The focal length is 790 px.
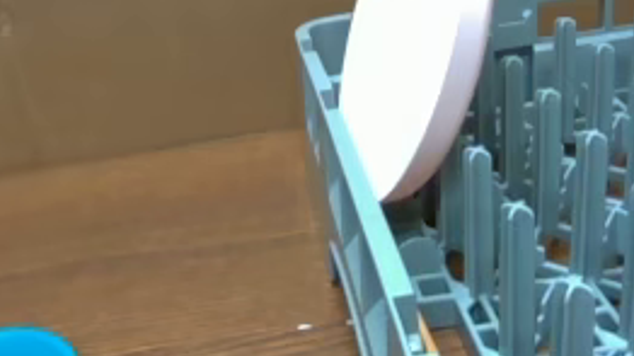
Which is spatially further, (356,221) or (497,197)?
(497,197)

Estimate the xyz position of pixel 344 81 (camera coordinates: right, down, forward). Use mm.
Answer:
(16, -61, 492)

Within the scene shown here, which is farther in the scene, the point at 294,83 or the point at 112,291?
the point at 294,83

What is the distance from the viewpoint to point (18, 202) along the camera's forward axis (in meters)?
0.57

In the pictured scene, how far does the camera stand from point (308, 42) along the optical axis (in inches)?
19.87

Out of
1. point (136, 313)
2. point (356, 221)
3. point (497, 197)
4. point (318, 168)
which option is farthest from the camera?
point (318, 168)

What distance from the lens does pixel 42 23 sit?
0.57 m

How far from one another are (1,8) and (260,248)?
0.892ft

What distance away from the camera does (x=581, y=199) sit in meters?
0.37

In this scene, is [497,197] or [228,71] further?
[228,71]

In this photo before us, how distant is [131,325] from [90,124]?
0.778ft

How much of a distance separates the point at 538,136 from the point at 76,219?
0.31 meters

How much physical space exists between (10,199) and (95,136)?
0.08m

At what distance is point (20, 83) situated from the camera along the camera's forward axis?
23.25 inches

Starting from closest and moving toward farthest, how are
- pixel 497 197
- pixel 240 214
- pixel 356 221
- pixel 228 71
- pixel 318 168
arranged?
pixel 356 221
pixel 497 197
pixel 318 168
pixel 240 214
pixel 228 71

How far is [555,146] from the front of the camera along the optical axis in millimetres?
436

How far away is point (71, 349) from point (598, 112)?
33.4 centimetres

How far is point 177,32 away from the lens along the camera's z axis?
588 mm

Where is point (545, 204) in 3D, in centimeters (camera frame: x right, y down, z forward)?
(12.5, 1.4, 44.4)

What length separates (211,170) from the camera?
0.58 m

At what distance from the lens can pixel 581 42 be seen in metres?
0.55

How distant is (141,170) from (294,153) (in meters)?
0.12

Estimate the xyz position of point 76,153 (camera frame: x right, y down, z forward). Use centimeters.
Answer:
(-19.5, -2.0, 62.3)
